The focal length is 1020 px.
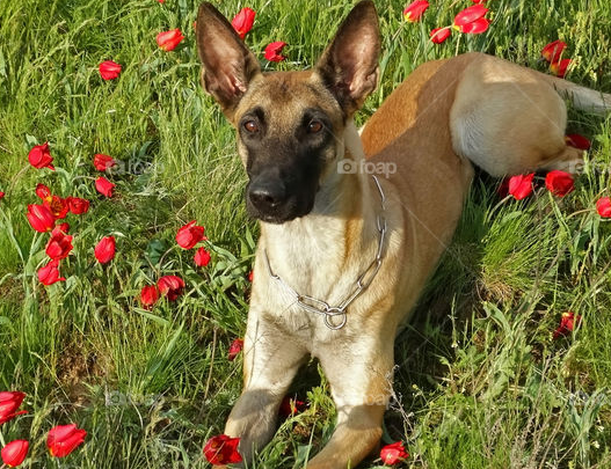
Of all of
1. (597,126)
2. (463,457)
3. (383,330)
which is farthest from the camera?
(597,126)

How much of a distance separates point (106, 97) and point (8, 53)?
0.63 metres

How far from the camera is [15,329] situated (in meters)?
3.76

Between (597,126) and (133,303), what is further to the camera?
(597,126)

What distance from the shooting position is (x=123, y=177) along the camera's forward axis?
15.0 feet

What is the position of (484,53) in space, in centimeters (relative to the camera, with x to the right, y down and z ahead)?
(85, -86, 483)

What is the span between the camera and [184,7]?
5.17 m

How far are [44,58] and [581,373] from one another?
2912 millimetres

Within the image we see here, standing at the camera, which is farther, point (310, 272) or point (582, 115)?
point (582, 115)

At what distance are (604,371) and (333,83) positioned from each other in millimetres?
1439

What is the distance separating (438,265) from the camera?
14.0ft

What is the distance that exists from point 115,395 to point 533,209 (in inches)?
73.9

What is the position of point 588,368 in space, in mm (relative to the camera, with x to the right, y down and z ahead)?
(1007, 479, 3592)

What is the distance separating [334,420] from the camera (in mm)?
3829

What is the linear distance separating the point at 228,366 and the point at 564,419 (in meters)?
1.31

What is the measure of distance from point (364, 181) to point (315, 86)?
397mm

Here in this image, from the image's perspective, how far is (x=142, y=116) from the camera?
4692 millimetres

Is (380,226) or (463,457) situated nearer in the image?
(463,457)

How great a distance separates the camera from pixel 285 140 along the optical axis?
11.7 ft

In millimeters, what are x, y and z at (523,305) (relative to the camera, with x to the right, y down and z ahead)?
(818, 265, 3798)

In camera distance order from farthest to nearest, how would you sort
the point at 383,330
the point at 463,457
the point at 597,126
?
the point at 597,126, the point at 383,330, the point at 463,457

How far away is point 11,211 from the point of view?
13.8 ft

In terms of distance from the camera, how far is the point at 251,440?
371cm
